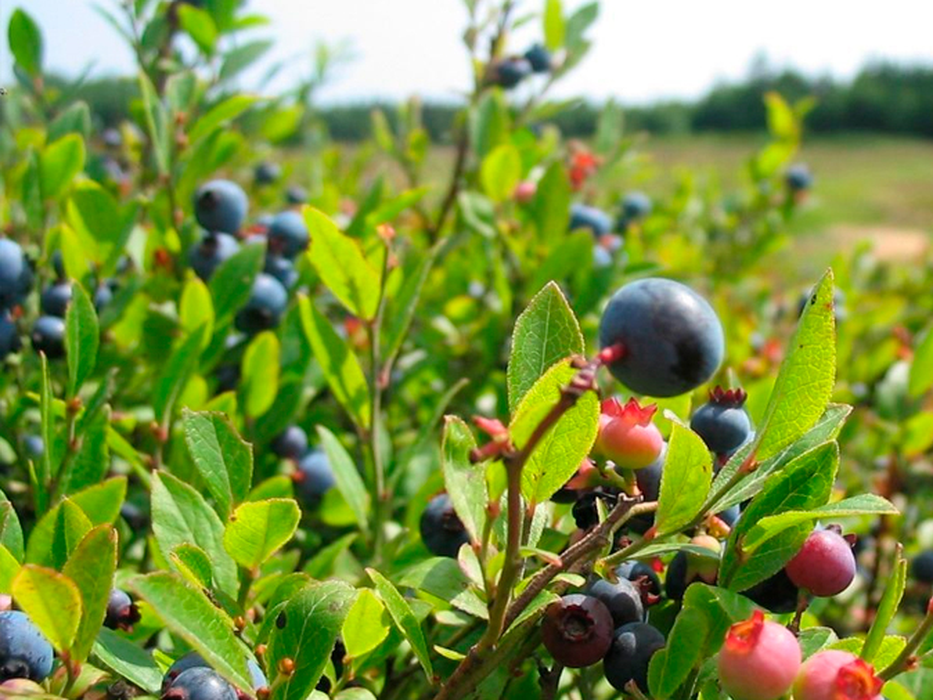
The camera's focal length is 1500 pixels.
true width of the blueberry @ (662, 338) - 1cm.
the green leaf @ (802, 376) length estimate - 2cm.
